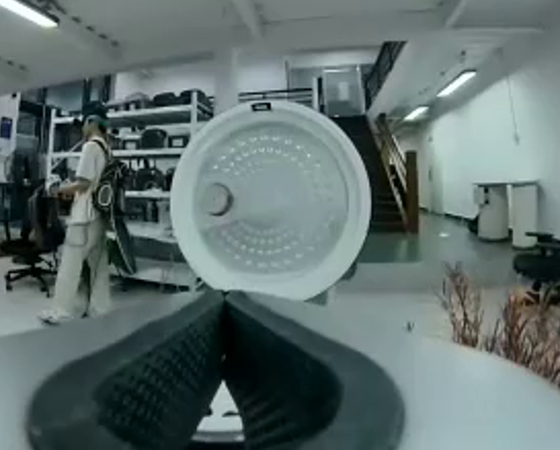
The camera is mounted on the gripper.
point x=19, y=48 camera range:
2691 mm
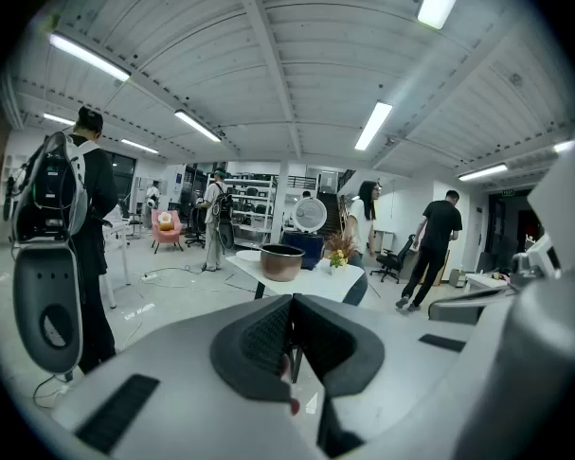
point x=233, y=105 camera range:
1939 mm
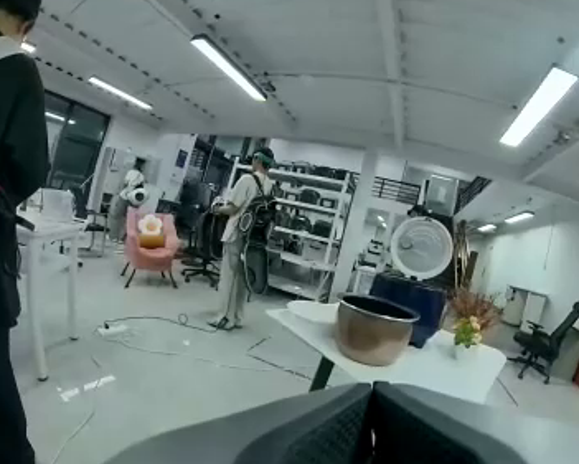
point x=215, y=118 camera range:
5125 mm
